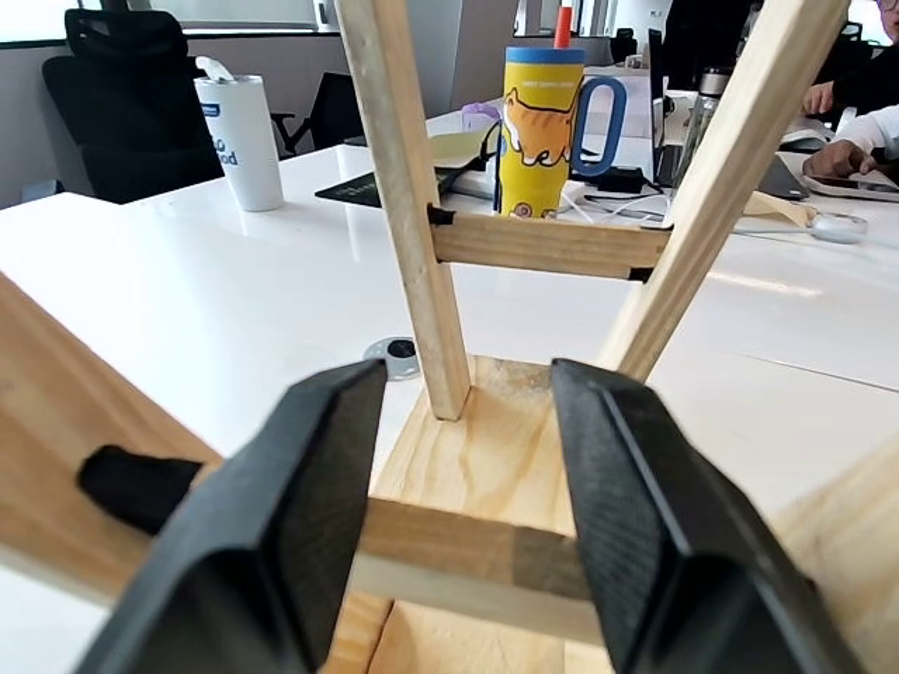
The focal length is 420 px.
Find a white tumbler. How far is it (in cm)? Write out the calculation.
Location: (236, 127)
Endpoints: (213, 138), (273, 124)
Apparent size = sqrt((273 - 213)^2 + (138 - 124)^2) = 62 px
Actual size: about 8.3 cm
Distance = focal length * actual size / apparent size = 420 * 8.3 / 62 = 56.2 cm
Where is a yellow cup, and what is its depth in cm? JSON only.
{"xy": [544, 134], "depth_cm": 46.0}
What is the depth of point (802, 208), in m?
0.602
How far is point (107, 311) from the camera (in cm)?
41.1
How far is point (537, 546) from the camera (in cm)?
8.9
